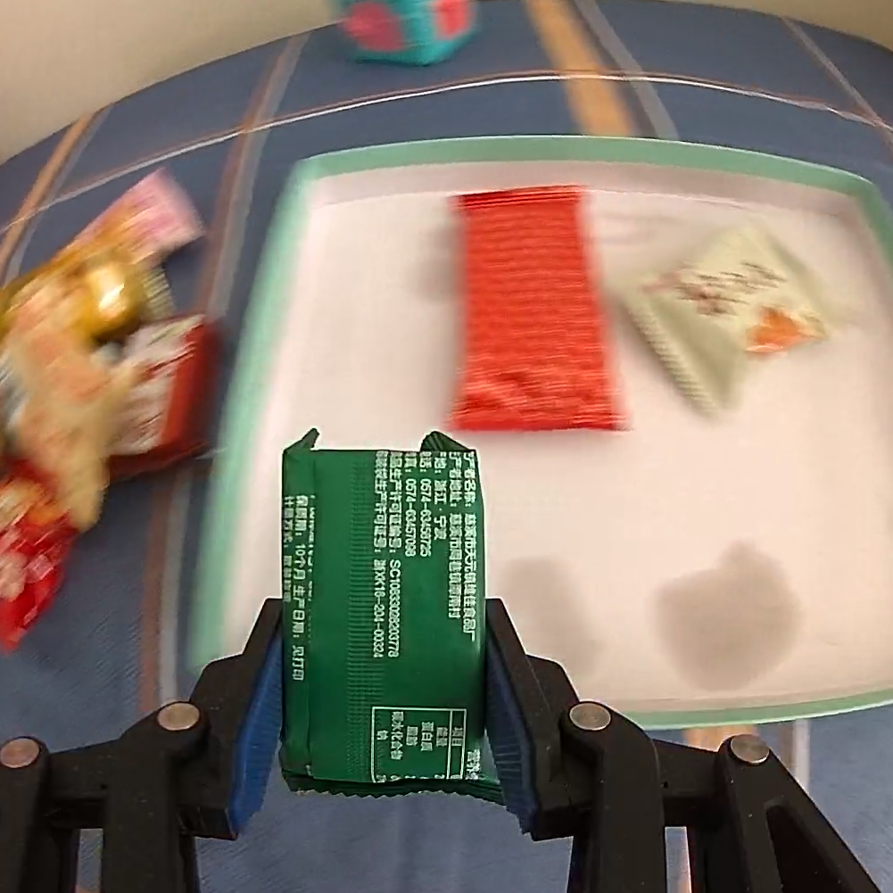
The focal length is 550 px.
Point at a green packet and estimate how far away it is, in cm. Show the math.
Location: (384, 534)
Edges: (283, 613), (483, 614)
Size in pixels = √((483 - 283)² + (614 - 613)²) = 200 px
Real size ≈ 3.8 cm
Distance = focal length × real size / size in pixels = 550 × 3.8 / 200 = 10.4 cm
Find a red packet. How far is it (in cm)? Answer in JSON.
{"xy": [537, 366], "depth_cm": 19.4}
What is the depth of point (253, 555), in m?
0.203
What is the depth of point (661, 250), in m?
0.210
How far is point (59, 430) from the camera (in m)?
0.190
